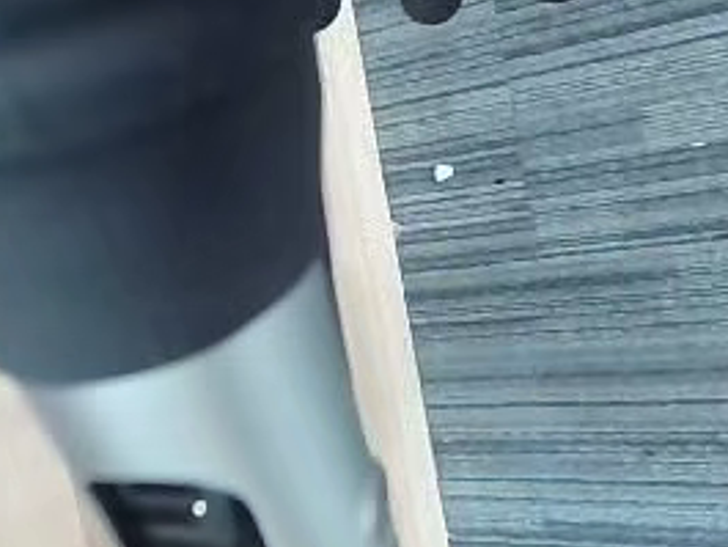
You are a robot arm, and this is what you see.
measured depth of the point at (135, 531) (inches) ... 2.6
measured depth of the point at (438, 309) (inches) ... 27.1
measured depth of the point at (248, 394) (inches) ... 2.4
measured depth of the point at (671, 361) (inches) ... 24.2
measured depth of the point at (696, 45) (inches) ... 21.9
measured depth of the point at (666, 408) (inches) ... 24.6
